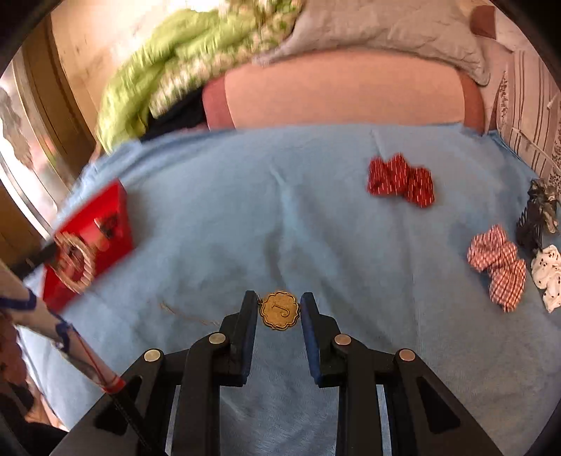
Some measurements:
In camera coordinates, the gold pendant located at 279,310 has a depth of 12 cm.
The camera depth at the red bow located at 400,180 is 21 cm.
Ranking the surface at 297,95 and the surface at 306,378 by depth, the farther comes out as the surface at 297,95.
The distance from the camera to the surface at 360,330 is 15 cm.
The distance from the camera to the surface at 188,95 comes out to 48 cm.
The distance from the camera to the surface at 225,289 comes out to 20 cm.
